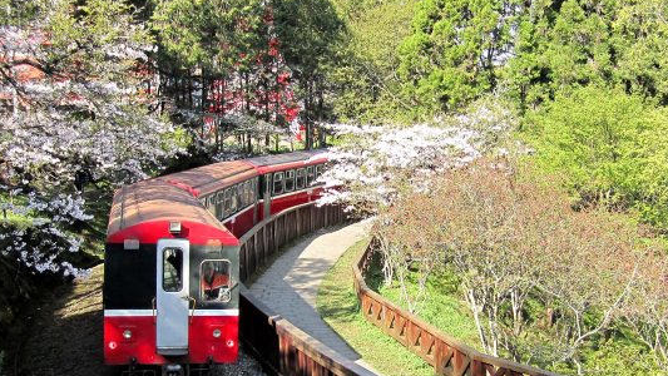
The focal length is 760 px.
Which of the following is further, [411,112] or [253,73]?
[253,73]

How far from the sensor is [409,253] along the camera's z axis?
61.9 ft

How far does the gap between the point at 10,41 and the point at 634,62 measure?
64.2ft

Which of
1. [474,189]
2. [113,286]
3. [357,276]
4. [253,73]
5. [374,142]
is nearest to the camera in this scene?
[113,286]

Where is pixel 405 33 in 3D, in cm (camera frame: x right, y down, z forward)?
(356, -770, 3762)

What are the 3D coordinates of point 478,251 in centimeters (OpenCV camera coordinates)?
(284, 124, 1492)

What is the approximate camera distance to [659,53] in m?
25.1

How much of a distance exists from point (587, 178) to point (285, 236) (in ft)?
34.4

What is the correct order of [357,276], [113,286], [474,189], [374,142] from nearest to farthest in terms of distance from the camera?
[113,286], [474,189], [357,276], [374,142]

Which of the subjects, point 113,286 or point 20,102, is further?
point 20,102

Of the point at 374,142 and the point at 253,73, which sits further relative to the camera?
the point at 253,73

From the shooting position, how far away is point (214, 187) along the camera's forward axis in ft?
62.6

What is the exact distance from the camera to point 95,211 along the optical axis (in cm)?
2443

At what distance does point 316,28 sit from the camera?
125 ft

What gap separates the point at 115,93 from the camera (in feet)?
64.2

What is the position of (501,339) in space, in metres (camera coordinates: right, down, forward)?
(3.40, 3.05, 15.36)

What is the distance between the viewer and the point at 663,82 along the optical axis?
25.2 meters

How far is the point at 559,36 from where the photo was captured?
27.2 m

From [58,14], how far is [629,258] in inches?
582

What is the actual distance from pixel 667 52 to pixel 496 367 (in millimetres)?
15653

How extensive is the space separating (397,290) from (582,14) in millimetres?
12743

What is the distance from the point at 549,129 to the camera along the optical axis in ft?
73.2

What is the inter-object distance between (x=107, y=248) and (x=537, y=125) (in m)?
18.4
